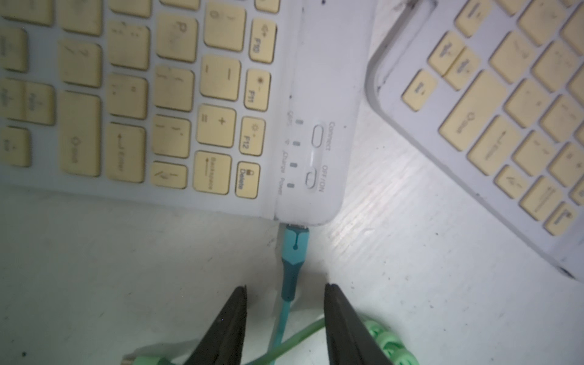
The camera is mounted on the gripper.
Query: Find the distance between the surface at (x=488, y=51) and the camera.
Options: 0.020 metres | 0.081 metres | 0.040 metres | 0.161 metres
Result: 0.081 metres
Query: How far off is the surface at (x=301, y=60) from whoever took this picture?
Options: 0.220 metres | 0.369 metres | 0.131 metres | 0.078 metres
Result: 0.078 metres
Query: Length of the straight line joining the surface at (x=301, y=60) and the surface at (x=488, y=51)?
Options: 0.053 metres | 0.037 metres | 0.074 metres | 0.026 metres
Result: 0.074 metres
Query: Is it more than 0.037 metres from the camera to the surface at (x=79, y=59)?
Options: No | Yes
Result: Yes
Query: Can you estimate how far the surface at (x=481, y=158) is from the surface at (x=217, y=26)?
Options: 0.058 metres | 0.117 metres
Result: 0.117 metres
Query: What's the z-distance of the surface at (x=50, y=219) from the camera?
Options: 0.366 metres | 0.177 metres | 0.085 metres | 0.041 metres
Result: 0.085 metres
Query: How far does the surface at (x=50, y=219) sit from the surface at (x=79, y=59)?
Options: 0.062 metres | 0.034 metres
Result: 0.062 metres
Query: Is the surface at (x=140, y=106) more distant from the camera than 0.03 metres?
Options: Yes | No
Result: Yes
